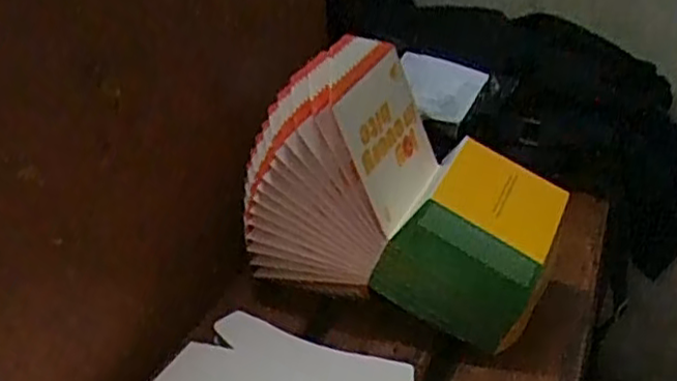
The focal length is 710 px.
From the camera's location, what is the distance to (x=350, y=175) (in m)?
0.489

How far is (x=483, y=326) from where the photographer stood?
527 mm

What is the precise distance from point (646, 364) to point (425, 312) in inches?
26.27

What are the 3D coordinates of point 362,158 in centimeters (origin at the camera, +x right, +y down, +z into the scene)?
(1.7, -2.2, 48.6)

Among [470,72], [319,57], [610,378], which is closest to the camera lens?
[319,57]

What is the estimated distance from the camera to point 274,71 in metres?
0.519

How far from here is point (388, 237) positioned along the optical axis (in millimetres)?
504

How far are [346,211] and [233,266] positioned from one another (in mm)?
126

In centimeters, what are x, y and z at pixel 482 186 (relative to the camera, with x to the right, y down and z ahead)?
(12.0, -0.3, 58.9)

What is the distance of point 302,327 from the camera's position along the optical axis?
22.80 inches

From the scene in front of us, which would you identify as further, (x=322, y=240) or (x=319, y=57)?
(x=322, y=240)

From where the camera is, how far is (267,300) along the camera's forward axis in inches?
23.01

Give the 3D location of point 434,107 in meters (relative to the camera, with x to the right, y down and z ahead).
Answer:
(0.092, -0.080, 0.682)

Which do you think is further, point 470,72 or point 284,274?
point 470,72

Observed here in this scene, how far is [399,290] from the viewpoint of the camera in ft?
1.744

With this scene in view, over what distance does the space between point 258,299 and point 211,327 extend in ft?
0.168

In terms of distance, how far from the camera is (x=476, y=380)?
51.0 centimetres

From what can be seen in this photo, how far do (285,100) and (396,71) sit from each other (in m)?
0.087

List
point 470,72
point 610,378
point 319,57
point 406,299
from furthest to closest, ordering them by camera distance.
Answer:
point 610,378
point 470,72
point 406,299
point 319,57

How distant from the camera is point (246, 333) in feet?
1.753

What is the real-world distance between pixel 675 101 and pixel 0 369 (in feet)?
2.341
